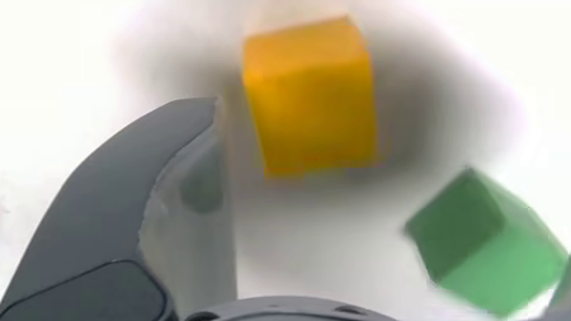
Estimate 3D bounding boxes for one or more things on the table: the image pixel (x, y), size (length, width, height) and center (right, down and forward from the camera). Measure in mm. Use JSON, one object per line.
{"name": "orange cube", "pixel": [310, 88], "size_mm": [40, 39, 42], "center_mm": [8, -25, 181]}
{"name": "green cube", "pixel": [481, 244], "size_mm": [41, 41, 41], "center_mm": [84, 32, 226]}

